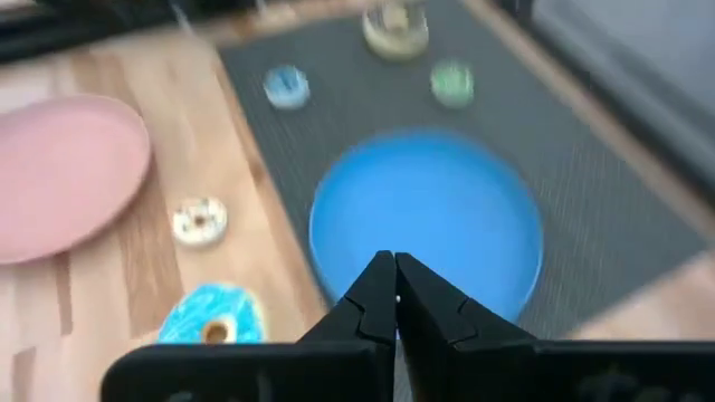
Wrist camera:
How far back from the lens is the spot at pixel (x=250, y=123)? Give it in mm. As far as I can tell, the spot at pixel (x=250, y=123) is 411 mm from the camera.
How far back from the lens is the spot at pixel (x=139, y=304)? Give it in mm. As far as I can tell, the spot at pixel (x=139, y=304) is 308 mm from the camera.
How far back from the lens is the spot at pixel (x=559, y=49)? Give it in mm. As far as I can tell, the spot at pixel (x=559, y=49) is 466 mm from the camera.
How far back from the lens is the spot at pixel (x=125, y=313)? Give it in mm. As far as I can tell, the spot at pixel (x=125, y=313) is 304 mm from the camera.
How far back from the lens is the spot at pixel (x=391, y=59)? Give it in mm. As far as I can tell, the spot at pixel (x=391, y=59) is 467 mm from the camera.
